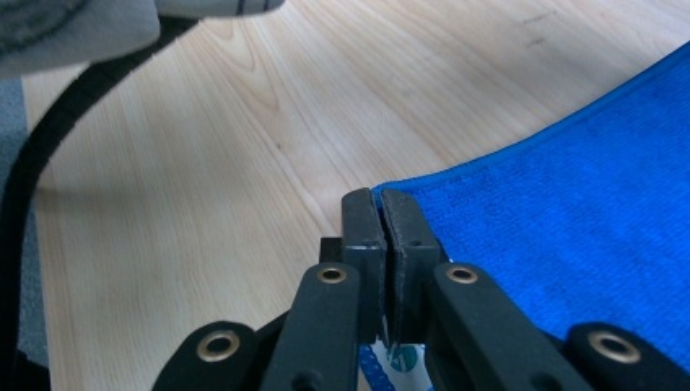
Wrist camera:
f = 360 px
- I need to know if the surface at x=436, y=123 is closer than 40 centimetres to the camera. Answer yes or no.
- yes
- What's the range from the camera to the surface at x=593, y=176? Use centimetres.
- approximately 17.0 centimetres
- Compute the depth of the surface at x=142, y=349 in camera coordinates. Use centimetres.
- approximately 13.3 centimetres
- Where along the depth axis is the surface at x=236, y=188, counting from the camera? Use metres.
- approximately 0.172 metres
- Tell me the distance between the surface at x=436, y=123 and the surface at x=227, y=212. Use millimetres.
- approximately 119 millimetres
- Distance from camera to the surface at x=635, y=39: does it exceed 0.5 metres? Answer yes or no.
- no
